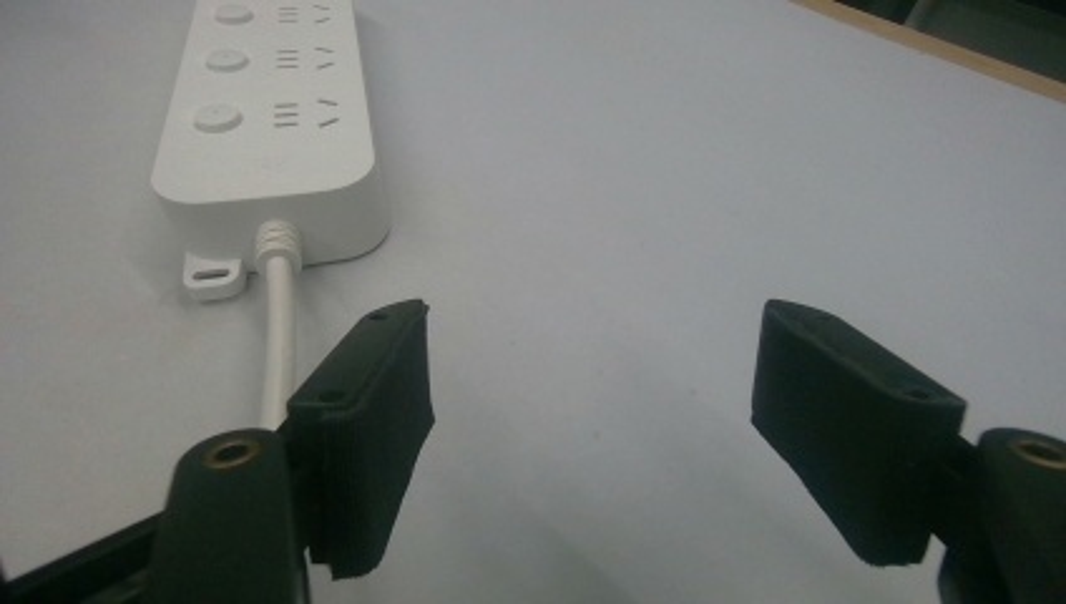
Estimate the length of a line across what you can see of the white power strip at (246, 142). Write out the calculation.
Actual size ≈ 6.7 cm
Edge pixels: (158, 158), (368, 122)
Apparent size = sqrt((368 - 158)^2 + (158 - 122)^2) = 213 px
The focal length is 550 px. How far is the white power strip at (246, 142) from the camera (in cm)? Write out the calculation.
Depth = focal length * actual size / apparent size = 550 * 6.7 / 213 = 17.3 cm
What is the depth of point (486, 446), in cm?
15.4
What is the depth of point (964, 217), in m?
0.251
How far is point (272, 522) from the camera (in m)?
0.054
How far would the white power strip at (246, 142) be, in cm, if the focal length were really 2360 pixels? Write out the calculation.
Depth = focal length * actual size / apparent size = 2360 * 6.7 / 213 = 74.2 cm
